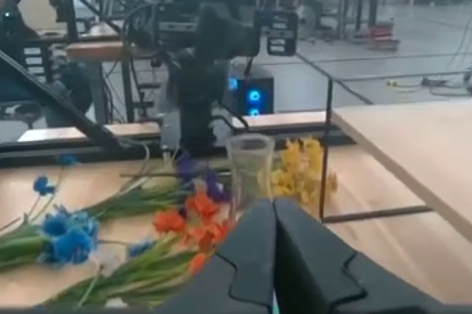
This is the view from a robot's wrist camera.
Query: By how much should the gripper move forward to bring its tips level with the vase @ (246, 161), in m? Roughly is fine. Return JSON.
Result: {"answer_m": 0.28}
